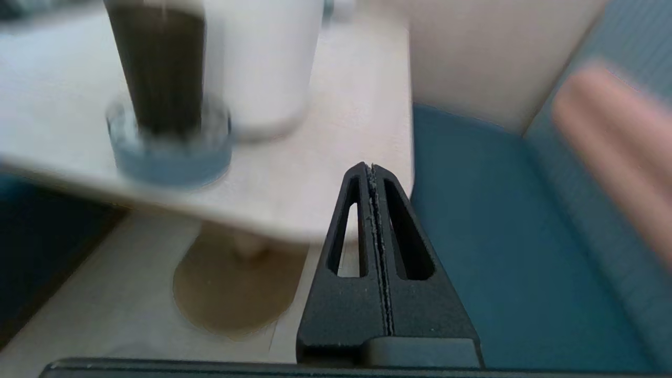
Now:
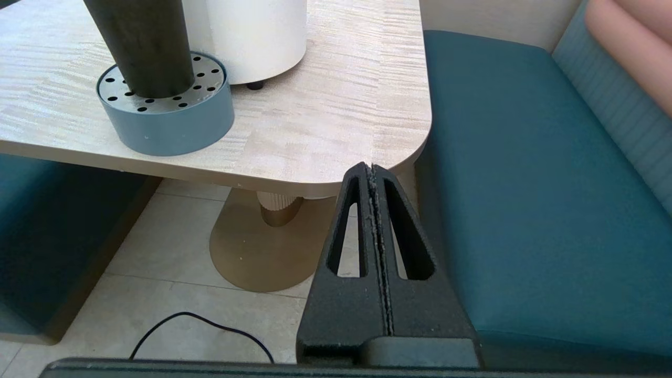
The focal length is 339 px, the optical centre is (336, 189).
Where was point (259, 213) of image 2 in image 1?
[230, 250]
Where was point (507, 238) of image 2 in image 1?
[474, 303]
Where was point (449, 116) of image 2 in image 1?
[428, 179]
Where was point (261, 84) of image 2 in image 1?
[261, 133]
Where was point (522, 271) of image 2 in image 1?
[486, 338]
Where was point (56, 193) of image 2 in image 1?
[23, 205]
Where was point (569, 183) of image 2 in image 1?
[534, 256]
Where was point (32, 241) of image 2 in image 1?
out of view
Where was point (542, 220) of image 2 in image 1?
[507, 289]
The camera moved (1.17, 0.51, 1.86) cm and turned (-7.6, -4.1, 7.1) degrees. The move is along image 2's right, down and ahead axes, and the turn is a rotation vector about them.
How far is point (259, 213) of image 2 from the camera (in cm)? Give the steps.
Match in image 1: (230, 250)
Lens distortion: small
Without the rotation = (230, 250) rotated by (7.6, 4.1, -7.1) degrees = (263, 214)
Disparity in x = 263 - 259 = 4 px, too small to triangulate
Depth by eye: about 120.4 cm
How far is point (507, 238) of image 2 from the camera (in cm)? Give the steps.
Match in image 1: (474, 303)
Lens distortion: small
Without the rotation = (474, 303) rotated by (7.6, 4.1, -7.1) degrees = (509, 239)
Disparity in x = 509 - 507 = 2 px, too small to triangulate
Depth by eye: about 66.9 cm
